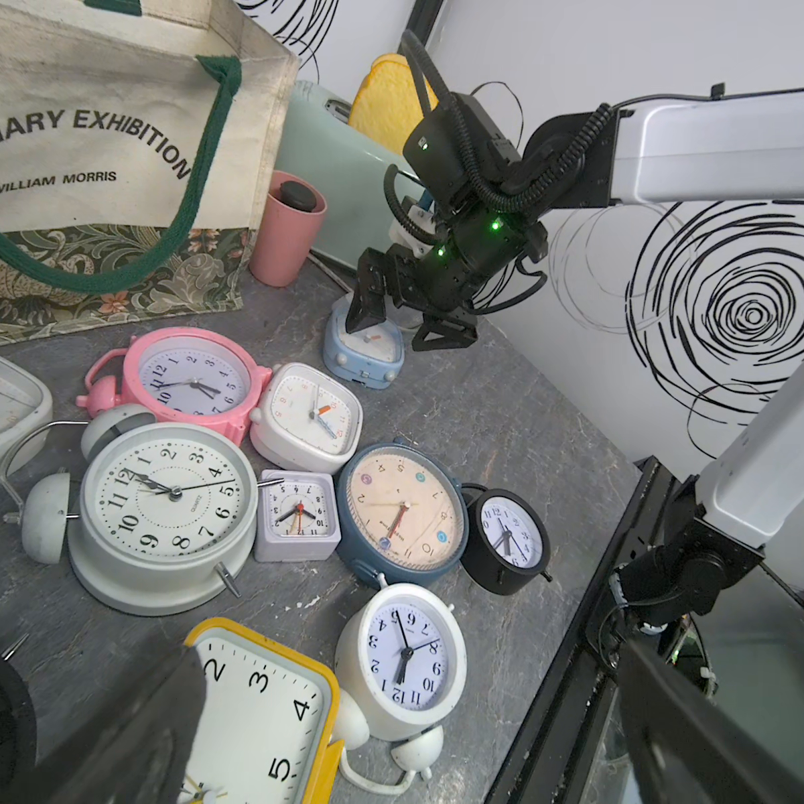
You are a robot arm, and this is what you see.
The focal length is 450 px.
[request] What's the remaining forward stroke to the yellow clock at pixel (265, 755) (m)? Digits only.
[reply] 0.077
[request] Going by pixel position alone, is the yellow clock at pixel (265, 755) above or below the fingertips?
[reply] below
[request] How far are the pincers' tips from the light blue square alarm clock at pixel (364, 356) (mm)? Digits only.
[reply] 417
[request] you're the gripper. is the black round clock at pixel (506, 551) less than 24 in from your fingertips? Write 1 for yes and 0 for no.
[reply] 1
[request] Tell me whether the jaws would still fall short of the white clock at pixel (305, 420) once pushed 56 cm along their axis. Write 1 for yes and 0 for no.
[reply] 0
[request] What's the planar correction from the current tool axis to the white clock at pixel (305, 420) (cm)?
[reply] 9.5 left, 10.5 down
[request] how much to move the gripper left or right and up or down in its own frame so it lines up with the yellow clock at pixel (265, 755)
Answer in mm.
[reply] 80 left, 183 down
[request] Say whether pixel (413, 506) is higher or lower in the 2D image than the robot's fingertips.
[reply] higher
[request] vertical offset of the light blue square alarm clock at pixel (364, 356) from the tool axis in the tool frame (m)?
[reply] 0.089 down
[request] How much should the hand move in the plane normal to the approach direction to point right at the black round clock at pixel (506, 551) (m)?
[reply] 0.088 right, 0.210 down
